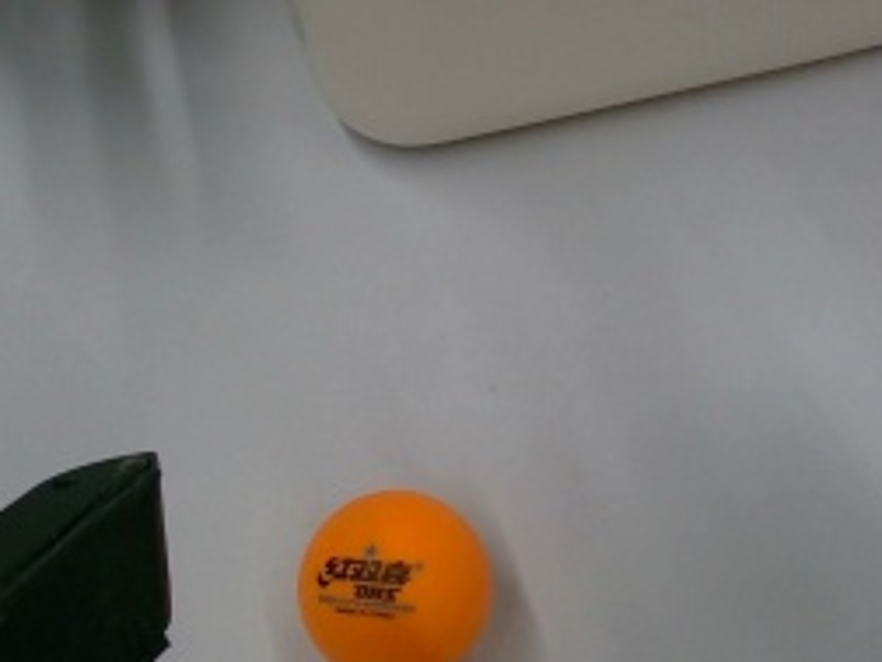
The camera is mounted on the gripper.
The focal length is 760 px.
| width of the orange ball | 3.7 centimeters. |
